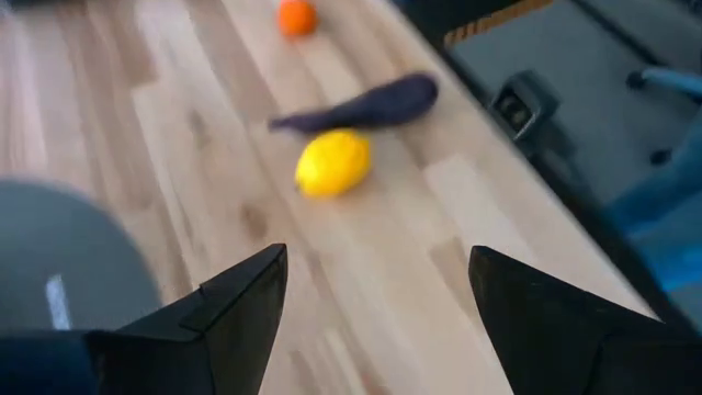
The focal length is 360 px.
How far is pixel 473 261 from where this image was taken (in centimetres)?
10.5

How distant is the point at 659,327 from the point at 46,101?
1.605 ft

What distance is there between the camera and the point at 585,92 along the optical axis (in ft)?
4.816

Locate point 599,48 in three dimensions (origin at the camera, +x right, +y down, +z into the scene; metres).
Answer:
(1.104, -0.681, 1.577)

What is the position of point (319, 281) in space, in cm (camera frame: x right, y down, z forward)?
(-2.7, 6.4, 28.4)

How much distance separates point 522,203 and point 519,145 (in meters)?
0.060

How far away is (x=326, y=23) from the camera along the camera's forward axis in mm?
413

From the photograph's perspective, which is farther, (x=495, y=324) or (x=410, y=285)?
(x=410, y=285)

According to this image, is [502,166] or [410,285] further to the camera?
[502,166]

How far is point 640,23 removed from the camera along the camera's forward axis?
1.646 metres

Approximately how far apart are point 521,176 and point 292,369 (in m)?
0.257

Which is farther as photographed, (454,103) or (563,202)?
(454,103)

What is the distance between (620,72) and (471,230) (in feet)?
5.588

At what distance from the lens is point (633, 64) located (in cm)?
153.6

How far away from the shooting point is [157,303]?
0.896 feet

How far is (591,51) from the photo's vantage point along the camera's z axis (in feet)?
5.152

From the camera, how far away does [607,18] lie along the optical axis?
166.1cm

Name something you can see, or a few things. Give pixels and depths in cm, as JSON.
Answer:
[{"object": "lemon", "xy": [332, 165], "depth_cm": 28.6}]
